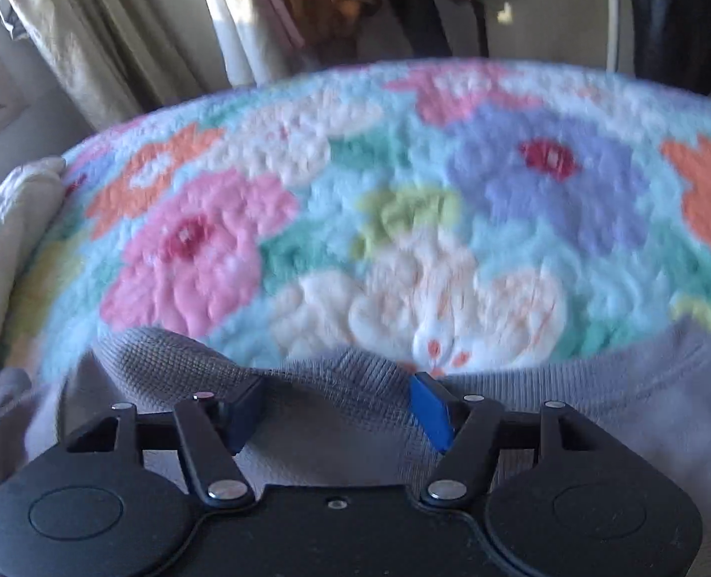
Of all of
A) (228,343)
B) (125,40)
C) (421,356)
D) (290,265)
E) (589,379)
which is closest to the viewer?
(589,379)

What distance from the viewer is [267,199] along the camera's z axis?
9.92 inches

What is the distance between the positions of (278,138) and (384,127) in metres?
0.095

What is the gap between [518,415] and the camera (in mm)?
86

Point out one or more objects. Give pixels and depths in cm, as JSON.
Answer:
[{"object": "quilt", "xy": [390, 203], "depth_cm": 22.3}]

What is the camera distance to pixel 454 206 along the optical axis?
211 mm

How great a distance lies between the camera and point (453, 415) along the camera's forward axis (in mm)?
93

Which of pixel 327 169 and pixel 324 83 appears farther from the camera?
pixel 324 83

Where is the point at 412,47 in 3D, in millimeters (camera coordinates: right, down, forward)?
(109, -440, 572)

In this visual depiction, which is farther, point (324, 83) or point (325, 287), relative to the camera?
point (324, 83)

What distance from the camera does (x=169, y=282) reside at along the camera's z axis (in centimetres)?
22.4

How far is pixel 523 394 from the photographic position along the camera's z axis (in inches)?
4.82

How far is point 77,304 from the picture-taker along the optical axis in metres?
0.244

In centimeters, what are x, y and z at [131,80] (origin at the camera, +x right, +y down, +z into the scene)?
(-63.3, -61.0, 80.5)

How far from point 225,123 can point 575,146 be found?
34.6cm

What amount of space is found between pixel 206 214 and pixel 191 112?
0.959 ft

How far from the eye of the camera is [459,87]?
305 millimetres

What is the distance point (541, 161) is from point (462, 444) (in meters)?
0.222
